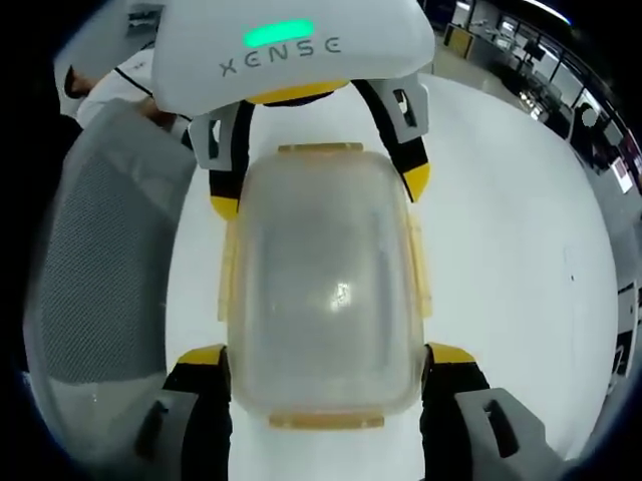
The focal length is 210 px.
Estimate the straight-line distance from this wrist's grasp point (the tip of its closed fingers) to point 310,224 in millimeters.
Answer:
73

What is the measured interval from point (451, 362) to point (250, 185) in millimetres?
159

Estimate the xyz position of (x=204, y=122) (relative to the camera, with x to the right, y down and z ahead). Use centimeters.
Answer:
(-7.4, -7.6, 9.8)

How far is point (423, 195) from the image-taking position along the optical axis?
0.208 meters

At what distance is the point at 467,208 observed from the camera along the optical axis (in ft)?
0.663

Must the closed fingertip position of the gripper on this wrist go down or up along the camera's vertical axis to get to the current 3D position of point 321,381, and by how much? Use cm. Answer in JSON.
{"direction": "down", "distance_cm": 2.3}

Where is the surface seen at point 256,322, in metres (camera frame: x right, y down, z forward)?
(-0.041, 0.046, 0.118)

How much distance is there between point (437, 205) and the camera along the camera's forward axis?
0.668 feet

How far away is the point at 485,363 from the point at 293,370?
19.2 centimetres

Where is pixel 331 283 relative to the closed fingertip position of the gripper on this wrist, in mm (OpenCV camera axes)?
(-7, -33, 1)

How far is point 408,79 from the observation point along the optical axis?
0.248 feet

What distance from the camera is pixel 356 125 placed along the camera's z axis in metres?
0.247

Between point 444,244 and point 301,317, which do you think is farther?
point 444,244

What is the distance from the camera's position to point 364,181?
0.473ft

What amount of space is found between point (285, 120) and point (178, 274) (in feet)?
0.781

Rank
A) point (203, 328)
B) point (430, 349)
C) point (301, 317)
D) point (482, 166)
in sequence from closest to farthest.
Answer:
1. point (430, 349)
2. point (301, 317)
3. point (203, 328)
4. point (482, 166)

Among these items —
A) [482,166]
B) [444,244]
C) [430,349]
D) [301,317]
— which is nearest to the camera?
[430,349]

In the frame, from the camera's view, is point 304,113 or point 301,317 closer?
point 301,317

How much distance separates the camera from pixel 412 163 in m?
0.118

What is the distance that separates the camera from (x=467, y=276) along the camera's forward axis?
0.580 ft

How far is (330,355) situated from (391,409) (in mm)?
52

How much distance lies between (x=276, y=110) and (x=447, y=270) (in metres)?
0.308

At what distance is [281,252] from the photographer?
13.4 centimetres

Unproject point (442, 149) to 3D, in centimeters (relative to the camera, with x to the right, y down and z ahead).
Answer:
(16.1, -13.2, 23.3)

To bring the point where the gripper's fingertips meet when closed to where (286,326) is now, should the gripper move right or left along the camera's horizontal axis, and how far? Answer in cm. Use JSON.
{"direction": "left", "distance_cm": 3.4}

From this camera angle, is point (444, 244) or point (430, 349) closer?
point (430, 349)

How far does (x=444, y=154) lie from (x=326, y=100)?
19.1cm
